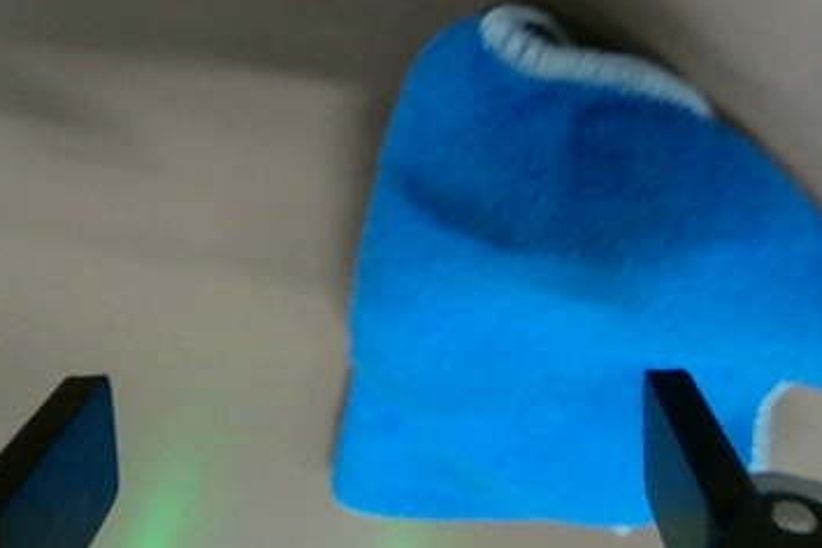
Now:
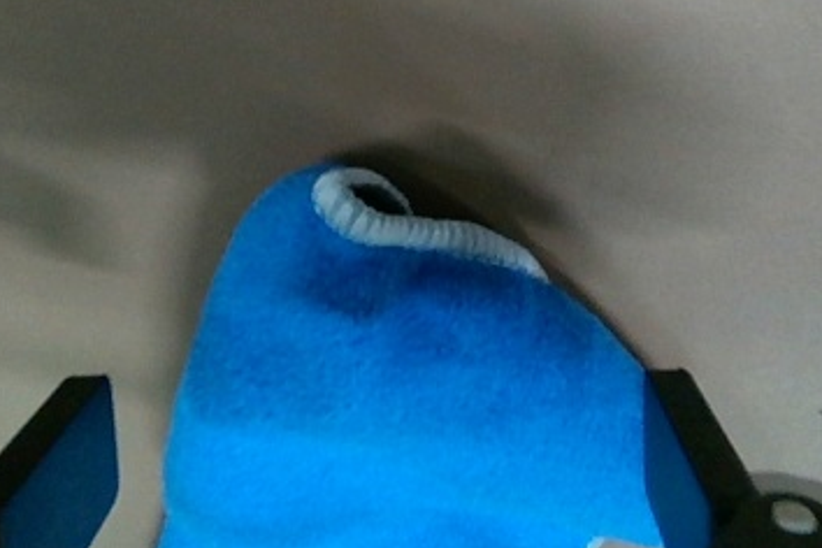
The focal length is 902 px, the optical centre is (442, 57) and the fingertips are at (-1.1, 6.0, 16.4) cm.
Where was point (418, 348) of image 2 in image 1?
[592, 182]
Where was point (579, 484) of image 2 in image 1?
[759, 321]
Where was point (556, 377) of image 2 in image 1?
[731, 211]
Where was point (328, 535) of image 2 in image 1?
[509, 384]
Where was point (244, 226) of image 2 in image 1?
[413, 75]
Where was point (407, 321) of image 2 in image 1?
[579, 156]
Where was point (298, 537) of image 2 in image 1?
[480, 387]
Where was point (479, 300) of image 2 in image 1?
[649, 136]
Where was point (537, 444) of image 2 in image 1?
[716, 280]
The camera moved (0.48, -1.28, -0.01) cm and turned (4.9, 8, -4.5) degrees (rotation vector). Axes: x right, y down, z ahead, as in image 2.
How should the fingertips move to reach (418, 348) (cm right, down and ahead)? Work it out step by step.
In image 1: (592, 182)
Lens distortion: small
Without the rotation = (592, 182) rotated by (-4.9, -8, 4.5) degrees = (453, 266)
Parallax in y = 266 - 348 = -82 px
Pixels from centre = 266 - 57 = 209 px
Depth = (focal length * move down - pixels from centre * move ahead) / parallax = (902 * (-1.28) - 209 * (-0.01)) / (-82) = (-1154.56 - (-2.09)) / (-82) = -1152.47 / (-82) = 14.1 cm
Right of the camera = (x - centre x) * depth / focal length = (418 - 442) * 14.1 / 902 = -0.4 cm
Down from the camera = (y - centre y) * depth / focal length = (348 - 57) * 14.1 / 902 = 4.5 cm
From the fingertips = (right, down, depth) - fingertips = (-0.4, 4.5, 14.1) - (-1.1, 6.0, 16.4) = (0.7, -1.5, -2.3) cm
Would closing now pinch that exact spot? maybe
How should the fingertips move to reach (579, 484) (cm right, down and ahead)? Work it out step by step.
In image 1: (759, 321)
Lens distortion: small
Without the rotation = (759, 321) rotated by (-4.9, -8, 4.5) degrees = (606, 415)
Parallax in y = 415 - 484 = -69 px
Pixels from centre = 415 - 57 = 358 px
Depth = (focal length * move down - pixels from centre * move ahead) / parallax = (902 * (-1.28) - 358 * (-0.01)) / (-69) = (-1154.56 - (-3.58)) / (-69) = -1150.98 / (-69) = 16.7 cm
Right of the camera = (x - centre x) * depth / focal length = (579 - 442) * 16.7 / 902 = 2.5 cm
Down from the camera = (y - centre y) * depth / focal length = (484 - 57) * 16.7 / 902 = 7.9 cm
From the fingertips = (right, down, depth) - fingertips = (2.5, 7.9, 16.7) - (-1.1, 6.0, 16.4) = (3.6, 1.9, 0.3) cm
Would closing now pinch that exact spot? no
